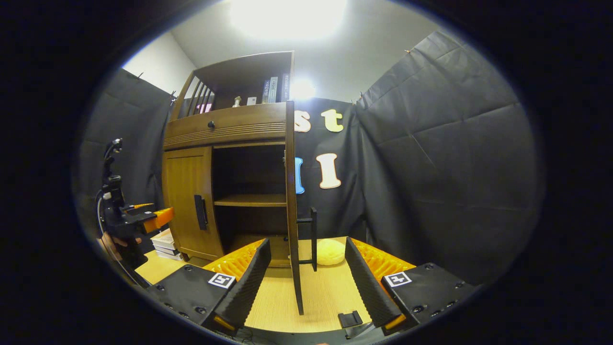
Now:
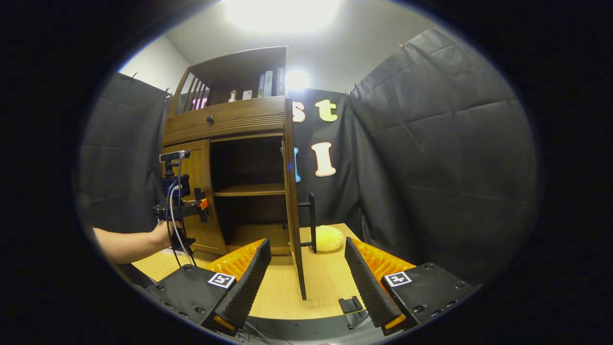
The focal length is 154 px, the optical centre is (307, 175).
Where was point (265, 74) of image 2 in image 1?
[270, 80]
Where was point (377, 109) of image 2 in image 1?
[383, 118]
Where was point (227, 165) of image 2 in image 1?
[229, 172]
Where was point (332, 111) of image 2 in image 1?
[338, 121]
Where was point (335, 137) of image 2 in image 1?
[341, 148]
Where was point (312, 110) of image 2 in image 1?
[317, 120]
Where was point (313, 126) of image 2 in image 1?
[318, 137]
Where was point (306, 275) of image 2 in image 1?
[304, 290]
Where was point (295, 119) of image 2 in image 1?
[299, 128]
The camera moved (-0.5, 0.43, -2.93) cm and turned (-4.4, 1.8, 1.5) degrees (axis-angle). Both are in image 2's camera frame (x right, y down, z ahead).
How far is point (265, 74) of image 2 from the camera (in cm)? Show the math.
Match in image 1: (270, 80)
Lens distortion: too large to triangulate
Depth by eye ≈ 61.6 cm
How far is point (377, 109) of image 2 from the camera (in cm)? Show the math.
Match in image 1: (383, 118)
Lens distortion: too large to triangulate
Depth by eye ≈ 87.9 cm
